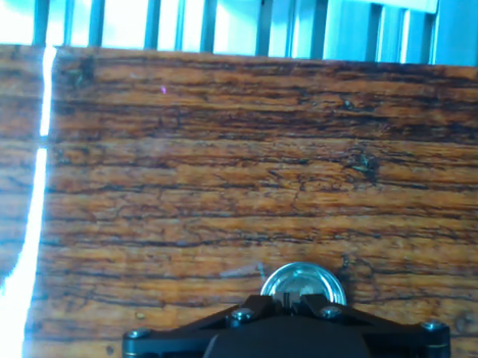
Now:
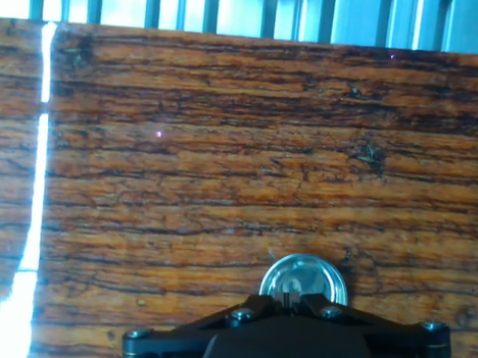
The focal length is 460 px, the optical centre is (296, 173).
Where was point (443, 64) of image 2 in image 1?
[431, 76]
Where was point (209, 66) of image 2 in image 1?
[207, 83]
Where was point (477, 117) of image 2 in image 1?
[465, 126]
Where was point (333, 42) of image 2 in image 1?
[325, 58]
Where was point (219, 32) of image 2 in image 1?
[215, 51]
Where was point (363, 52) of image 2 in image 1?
[354, 67]
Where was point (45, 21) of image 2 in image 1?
[46, 46]
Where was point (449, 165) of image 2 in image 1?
[441, 172]
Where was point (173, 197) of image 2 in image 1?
[172, 210]
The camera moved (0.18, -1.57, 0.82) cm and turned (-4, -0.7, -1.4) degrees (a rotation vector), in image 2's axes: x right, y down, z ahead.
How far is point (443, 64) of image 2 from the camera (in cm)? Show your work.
In image 1: (431, 76)
Lens distortion: small
Without the rotation = (431, 76) rotated by (4, 0.7, 1.4) degrees = (442, 45)
Shift in y = 45 − 64 = -19 px
Pixels from centre = 45 − 173 = -128 px
Depth = (focal length × move down − pixels from centre × move ahead) ÷ shift = (460 × (-1.57) − (-128) × 0.82) ÷ (-19) = (-722.2 − (-104.96)) ÷ (-19) = -617.24 ÷ (-19) = 32.5 cm
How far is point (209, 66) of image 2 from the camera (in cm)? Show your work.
In image 1: (207, 83)
Lens distortion: small
Without the rotation = (207, 83) rotated by (4, 0.7, 1.4) degrees = (214, 47)
Shift in y = 47 − 66 = -19 px
Pixels from centre = 47 − 173 = -126 px
Depth = (focal length × move down − pixels from centre × move ahead) ÷ shift = (460 × (-1.57) − (-126) × 0.82) ÷ (-19) = (-722.2 − (-103.32)) ÷ (-19) = -618.88 ÷ (-19) = 32.6 cm
